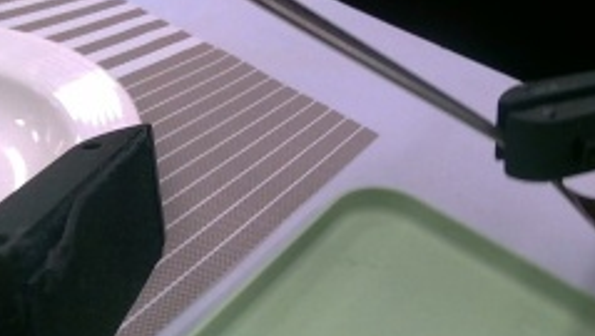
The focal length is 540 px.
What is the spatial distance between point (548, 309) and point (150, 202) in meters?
0.23

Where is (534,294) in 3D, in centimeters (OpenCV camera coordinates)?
(11.7, 6.3, 25.9)

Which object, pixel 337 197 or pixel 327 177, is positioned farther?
pixel 327 177

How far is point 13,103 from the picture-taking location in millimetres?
288

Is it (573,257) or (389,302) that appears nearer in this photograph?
(389,302)

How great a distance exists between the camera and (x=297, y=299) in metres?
0.24

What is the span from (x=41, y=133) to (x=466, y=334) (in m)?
0.23

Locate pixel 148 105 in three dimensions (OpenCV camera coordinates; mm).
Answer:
(-90, -38, 338)

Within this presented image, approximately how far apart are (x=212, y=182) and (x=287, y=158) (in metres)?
0.05

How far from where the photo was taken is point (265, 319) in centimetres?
23.1

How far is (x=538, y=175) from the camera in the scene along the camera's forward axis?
0.16 metres

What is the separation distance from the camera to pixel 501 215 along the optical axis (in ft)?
1.02

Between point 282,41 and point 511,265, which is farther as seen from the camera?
point 282,41

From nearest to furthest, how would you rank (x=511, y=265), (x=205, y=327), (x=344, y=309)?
(x=205, y=327)
(x=344, y=309)
(x=511, y=265)

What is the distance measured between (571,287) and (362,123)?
16.5cm

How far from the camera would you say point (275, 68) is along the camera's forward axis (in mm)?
396

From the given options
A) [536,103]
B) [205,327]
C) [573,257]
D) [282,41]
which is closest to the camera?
[536,103]

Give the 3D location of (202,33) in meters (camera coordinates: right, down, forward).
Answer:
(-0.071, -0.104, 0.419)

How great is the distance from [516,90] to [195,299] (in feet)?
0.51

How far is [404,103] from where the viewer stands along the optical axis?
15.30 inches

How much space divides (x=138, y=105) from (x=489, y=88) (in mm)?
269

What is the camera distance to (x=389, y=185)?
0.32 m

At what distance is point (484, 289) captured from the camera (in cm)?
25.9
